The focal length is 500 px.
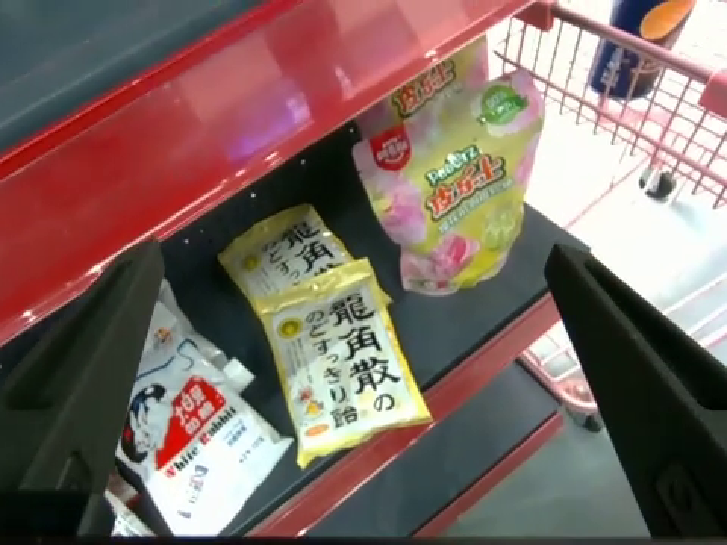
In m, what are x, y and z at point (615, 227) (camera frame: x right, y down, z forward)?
(0.558, -0.098, 1.162)

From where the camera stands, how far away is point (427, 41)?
167 millimetres

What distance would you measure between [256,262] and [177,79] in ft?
1.528

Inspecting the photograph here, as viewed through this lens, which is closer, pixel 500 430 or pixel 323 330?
pixel 323 330

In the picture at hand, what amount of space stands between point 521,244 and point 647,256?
2.269ft

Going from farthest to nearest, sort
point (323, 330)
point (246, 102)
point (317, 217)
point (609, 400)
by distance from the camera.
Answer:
point (317, 217) → point (323, 330) → point (246, 102) → point (609, 400)

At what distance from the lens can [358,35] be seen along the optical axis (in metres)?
0.153

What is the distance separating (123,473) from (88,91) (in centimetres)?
45.0

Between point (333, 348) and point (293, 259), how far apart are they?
0.425 ft

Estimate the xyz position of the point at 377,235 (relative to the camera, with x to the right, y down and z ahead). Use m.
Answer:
(0.016, -0.044, 0.607)

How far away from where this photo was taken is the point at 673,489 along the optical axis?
8.8cm

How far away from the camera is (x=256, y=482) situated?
18.04 inches

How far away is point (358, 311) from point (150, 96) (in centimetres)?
41.5

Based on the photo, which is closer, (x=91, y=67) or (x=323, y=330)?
(x=91, y=67)

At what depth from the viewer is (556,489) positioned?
91.9 centimetres

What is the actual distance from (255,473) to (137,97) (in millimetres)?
411

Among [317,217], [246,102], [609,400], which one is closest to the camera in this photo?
[609,400]

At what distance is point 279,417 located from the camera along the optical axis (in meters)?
0.494

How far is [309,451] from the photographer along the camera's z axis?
459mm

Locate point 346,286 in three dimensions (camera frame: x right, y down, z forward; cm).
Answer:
(-2.1, 1.7, 55.2)

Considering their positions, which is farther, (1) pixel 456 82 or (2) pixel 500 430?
(2) pixel 500 430

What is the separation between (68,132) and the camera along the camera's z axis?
121mm

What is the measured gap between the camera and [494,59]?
57.7cm
